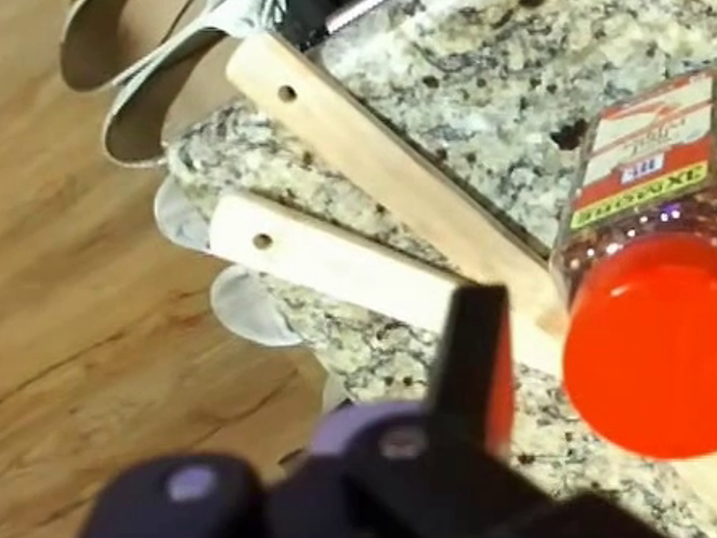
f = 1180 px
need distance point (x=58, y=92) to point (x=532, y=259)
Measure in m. 1.110
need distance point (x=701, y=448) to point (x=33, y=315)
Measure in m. 1.407
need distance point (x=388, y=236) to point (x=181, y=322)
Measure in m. 1.129
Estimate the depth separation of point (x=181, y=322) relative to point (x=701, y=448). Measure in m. 1.269
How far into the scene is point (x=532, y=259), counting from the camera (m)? 0.432
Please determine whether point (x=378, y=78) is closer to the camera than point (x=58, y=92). Yes.
